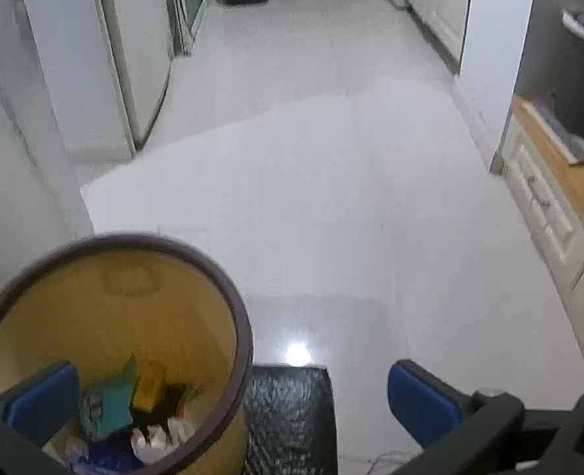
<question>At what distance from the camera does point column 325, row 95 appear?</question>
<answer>Its depth is about 1.681 m.</answer>
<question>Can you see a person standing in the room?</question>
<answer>No, there is no person in view.</answer>
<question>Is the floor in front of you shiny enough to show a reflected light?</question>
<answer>Yes, it is.</answer>
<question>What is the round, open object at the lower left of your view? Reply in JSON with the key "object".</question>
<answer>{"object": "bin"}</answer>
